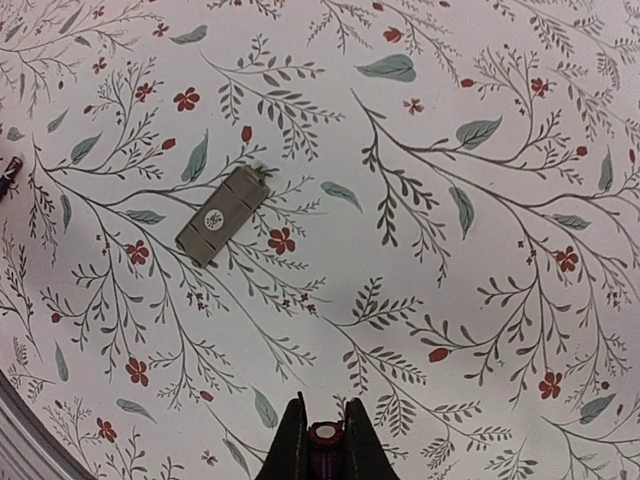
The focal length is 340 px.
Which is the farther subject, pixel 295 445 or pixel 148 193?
pixel 148 193

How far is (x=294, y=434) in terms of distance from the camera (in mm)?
72

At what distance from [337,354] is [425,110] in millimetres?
138

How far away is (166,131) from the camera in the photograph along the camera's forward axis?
0.183 meters

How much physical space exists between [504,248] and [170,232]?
18.4 cm

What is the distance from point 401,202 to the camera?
170 mm

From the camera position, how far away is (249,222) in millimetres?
176

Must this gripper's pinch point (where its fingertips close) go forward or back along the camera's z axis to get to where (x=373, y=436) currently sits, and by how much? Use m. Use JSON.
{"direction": "back", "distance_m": 0.023}

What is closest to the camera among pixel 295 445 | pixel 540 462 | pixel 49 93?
pixel 295 445

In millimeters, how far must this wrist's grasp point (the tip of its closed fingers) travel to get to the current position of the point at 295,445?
27

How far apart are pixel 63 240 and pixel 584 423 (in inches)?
14.52

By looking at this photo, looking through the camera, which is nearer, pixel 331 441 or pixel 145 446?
pixel 331 441

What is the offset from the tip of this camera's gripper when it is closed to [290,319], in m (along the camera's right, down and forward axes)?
(-0.017, -0.010, 0.078)

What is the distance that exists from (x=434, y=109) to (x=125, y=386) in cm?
24.9

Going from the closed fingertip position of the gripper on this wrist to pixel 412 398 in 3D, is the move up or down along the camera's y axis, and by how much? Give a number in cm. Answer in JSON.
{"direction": "down", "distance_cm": 3.4}

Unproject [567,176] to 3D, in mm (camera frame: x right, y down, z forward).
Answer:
(145, -36, 163)

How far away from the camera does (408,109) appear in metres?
0.172

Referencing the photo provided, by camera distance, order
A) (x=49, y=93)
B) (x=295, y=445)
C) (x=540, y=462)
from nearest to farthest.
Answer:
(x=295, y=445), (x=540, y=462), (x=49, y=93)

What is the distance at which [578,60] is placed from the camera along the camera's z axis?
165 millimetres

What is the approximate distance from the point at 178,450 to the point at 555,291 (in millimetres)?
246

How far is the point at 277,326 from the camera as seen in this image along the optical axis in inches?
6.77

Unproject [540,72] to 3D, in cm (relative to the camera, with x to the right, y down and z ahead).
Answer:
(13.8, -10.4, 16.7)

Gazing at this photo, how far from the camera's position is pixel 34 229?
190 millimetres

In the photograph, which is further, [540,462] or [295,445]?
[540,462]

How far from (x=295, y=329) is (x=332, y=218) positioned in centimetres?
6.0

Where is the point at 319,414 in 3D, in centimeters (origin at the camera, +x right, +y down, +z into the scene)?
(-0.1, 9.6, 16.8)

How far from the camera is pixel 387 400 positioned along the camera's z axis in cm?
16.5
